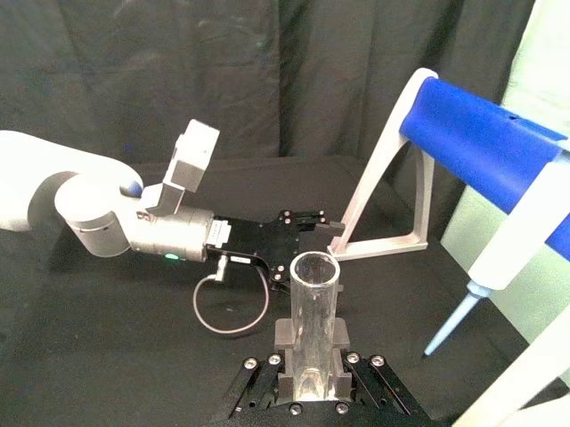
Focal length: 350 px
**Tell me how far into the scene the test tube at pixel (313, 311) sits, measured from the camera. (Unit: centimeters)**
13 centimeters

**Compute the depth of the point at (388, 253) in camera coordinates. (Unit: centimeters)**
56 centimeters

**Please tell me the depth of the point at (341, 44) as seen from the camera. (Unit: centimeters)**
70 centimeters

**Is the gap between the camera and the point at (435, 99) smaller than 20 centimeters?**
Nope

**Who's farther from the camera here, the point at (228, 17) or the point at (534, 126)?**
The point at (228, 17)

